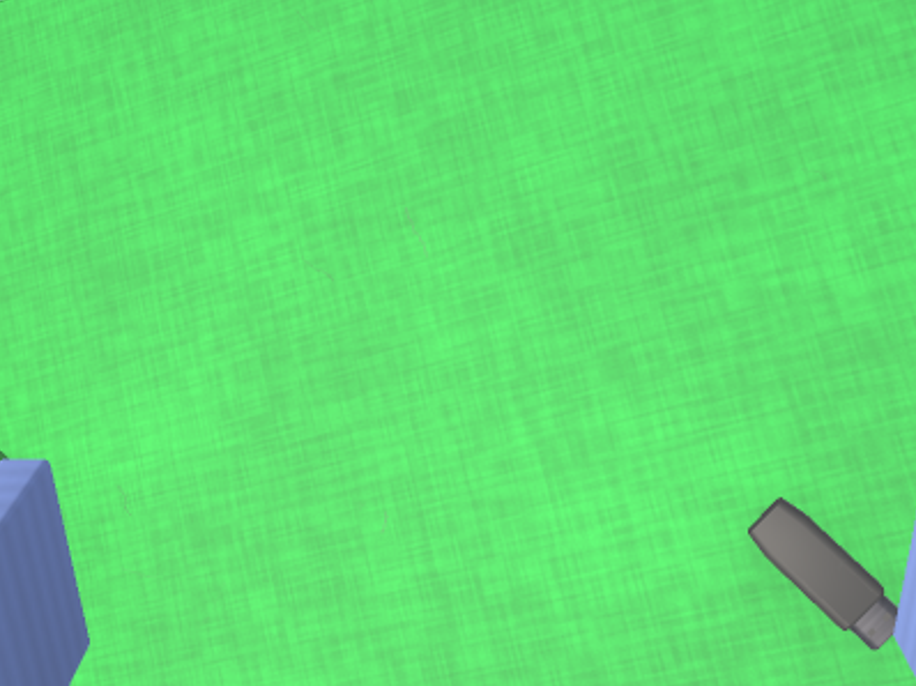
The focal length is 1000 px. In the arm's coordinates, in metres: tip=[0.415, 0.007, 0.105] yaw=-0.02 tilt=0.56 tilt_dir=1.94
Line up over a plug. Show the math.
Plug: pixel (825, 572)
Going straight down, the gripper lands at: (614, 459)
Offset right in the picture ≈ 0.044 m
Offset up in the picture ≈ -0.023 m
Picture right, in the arm's axes = (cos(yaw), sin(yaw)) = (cos(-0.02), sin(-0.02)) = (1.000, -0.020)
Picture up, in the arm's axes = (-sin(yaw), cos(yaw)) = (0.020, 1.000)
Move = offset right × picture right + offset up × picture up = 0.044 × (1.000, -0.020) + (-0.023) × (0.020, 1.000) = (0.044, -0.024) m
New position = tip + move = (0.415, 0.007) + (0.044, -0.024) = (0.459, -0.017) m
Length of the move = √(0.044² + (-0.024)²) = 0.050 m
Lined up to begin with (within 0.02 m)? 0.050 ≥ 0.02, so no
